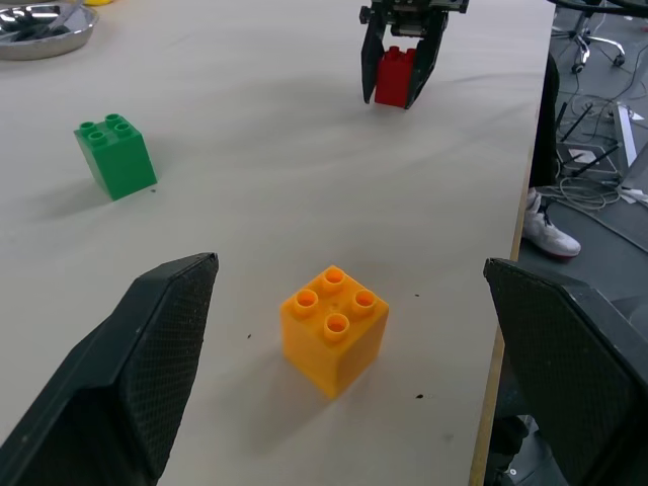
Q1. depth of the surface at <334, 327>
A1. Somewhere near 14.6 centimeters.

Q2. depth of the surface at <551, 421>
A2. Somewhere near 7.3 centimeters.

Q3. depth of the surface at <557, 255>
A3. Somewhere near 121.2 centimeters.

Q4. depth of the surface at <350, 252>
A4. Somewhere near 22.0 centimeters.

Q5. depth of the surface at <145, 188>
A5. Somewhere near 26.7 centimeters.

